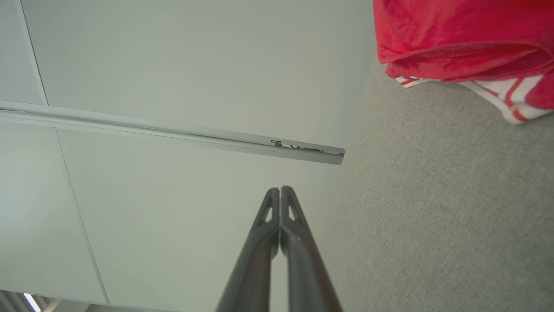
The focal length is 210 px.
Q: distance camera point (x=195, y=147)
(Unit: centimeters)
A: About 76.5 cm
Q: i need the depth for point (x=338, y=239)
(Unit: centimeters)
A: About 36.7 cm
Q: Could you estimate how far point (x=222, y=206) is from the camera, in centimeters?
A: About 87.1 cm
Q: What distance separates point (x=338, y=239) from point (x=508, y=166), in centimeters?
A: About 27.3 cm
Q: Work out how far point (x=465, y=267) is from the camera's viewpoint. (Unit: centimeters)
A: About 14.3 cm
